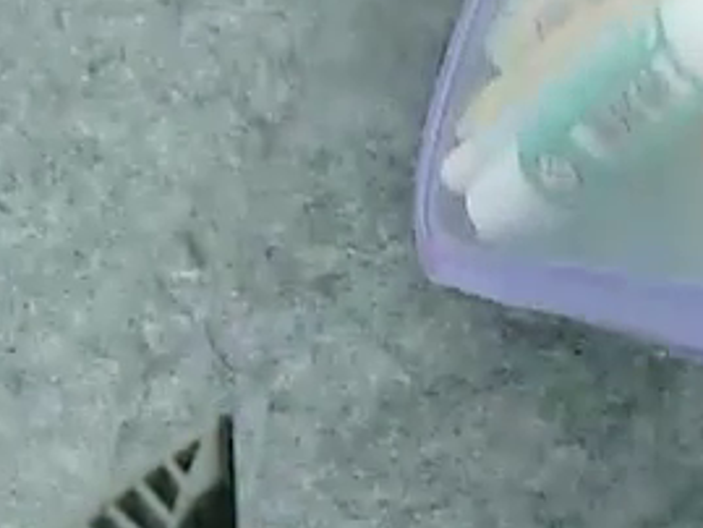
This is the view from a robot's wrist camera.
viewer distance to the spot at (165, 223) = 31.5cm
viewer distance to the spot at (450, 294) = 30.0cm
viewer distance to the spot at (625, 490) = 28.7cm
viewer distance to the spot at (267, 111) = 31.4cm
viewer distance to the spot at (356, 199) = 30.7cm
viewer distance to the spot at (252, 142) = 31.4cm
